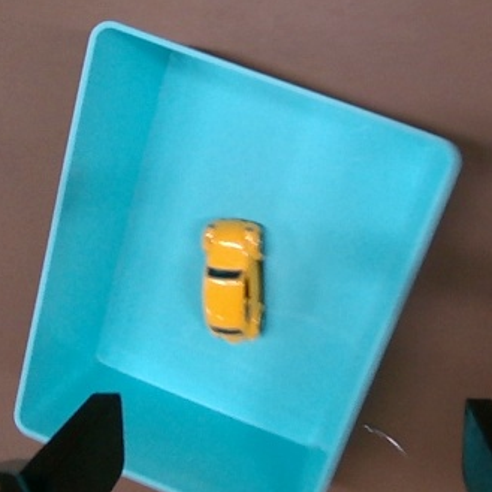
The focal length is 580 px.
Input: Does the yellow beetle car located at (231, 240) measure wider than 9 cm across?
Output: Nope.
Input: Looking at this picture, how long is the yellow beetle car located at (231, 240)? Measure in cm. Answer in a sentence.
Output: That's around 10.2 cm.
